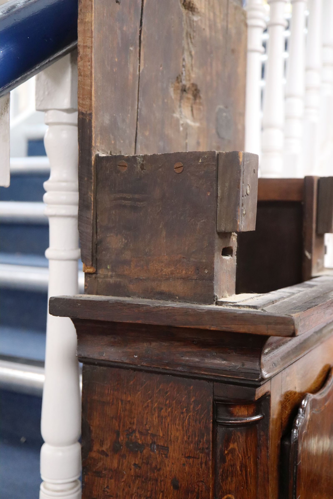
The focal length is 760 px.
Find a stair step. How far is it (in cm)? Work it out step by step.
Location: (30, 166)
Endpoints: (10, 166), (49, 165)
Apparent span = √((49 - 10)² + (166 - 165)²) = 39 px
Actual span ≈ 8.1 cm
Distance from the camera = focal length × actual span / apparent span = 760 × 8.1 / 39 = 157.8 cm
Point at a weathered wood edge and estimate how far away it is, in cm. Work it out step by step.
Location: (170, 315)
Endpoints: (49, 303), (294, 327)
Apparent span = √((294 - 49)² + (327 - 303)²) = 246 px
Actual span ≈ 26.6 cm
Distance from the camera = focal length × actual span / apparent span = 760 × 26.6 / 246 = 82.2 cm
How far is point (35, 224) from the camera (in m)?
1.455
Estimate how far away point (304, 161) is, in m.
1.495
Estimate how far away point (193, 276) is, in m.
0.854
